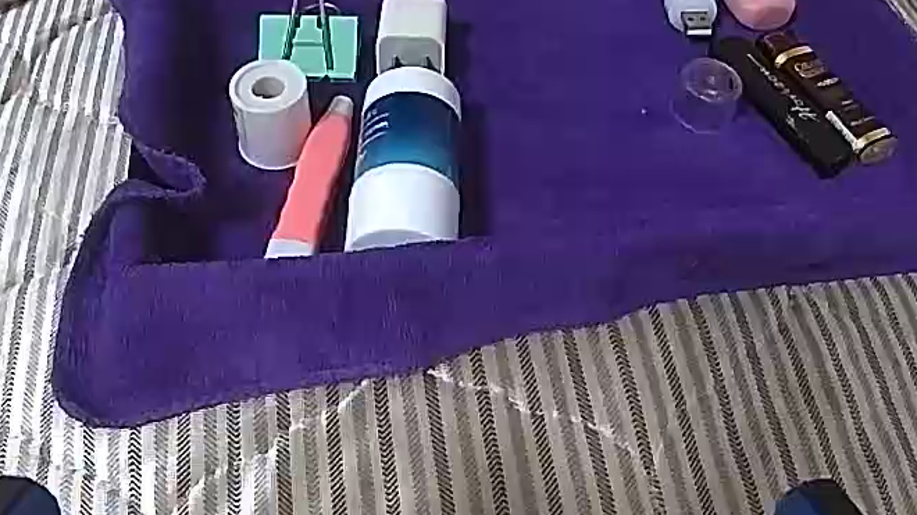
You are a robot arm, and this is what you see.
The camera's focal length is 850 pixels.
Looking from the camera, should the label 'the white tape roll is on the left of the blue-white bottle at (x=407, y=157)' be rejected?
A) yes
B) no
B)
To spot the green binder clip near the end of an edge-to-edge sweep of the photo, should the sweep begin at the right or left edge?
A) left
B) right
B)
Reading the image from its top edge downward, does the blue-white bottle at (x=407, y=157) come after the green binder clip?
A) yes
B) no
A)
